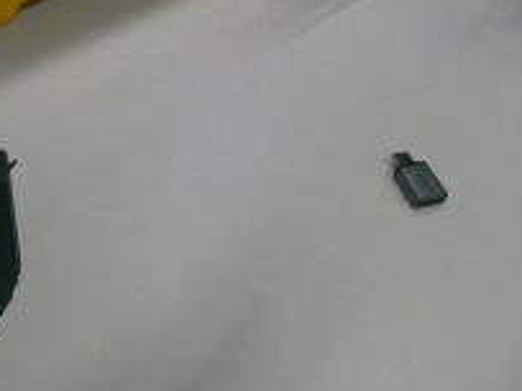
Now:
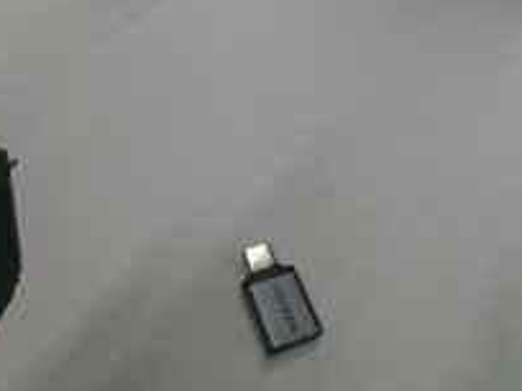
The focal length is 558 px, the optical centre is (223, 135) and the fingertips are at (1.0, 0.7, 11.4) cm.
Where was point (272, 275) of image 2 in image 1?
[412, 165]
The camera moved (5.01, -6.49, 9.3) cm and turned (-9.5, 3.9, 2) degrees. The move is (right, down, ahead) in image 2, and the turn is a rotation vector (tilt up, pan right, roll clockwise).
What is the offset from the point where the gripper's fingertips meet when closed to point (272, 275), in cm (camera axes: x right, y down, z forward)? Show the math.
In image 1: (412, 165)
Lens distortion: small
With the camera's turn undone = (412, 165) rotated by (9.5, -3.9, -2) degrees = (371, 67)
Parallax in y = 67 - 275 = -208 px
Pixels from centre = 67 - 135 = -68 px
Depth = (focal length * move down - pixels from centre * move ahead) / parallax = (558 * (-6.49) - (-68) * 9.3) / (-208) = (-3621.42 - (-632.4)) / (-208) = -2989.02 / (-208) = 14.4 cm
Right of the camera = (x - centre x) * depth / focal length = (272 - 223) * 14.4 / 558 = 1.3 cm
Down from the camera = (y - centre y) * depth / focal length = (275 - 135) * 14.4 / 558 = 3.6 cm
Offset = (right, down, depth) - fingertips = (1.3, 3.6, 14.4) - (1.0, 0.7, 11.4) = (0.3, 2.9, 3.0) cm
Between the fingers? no
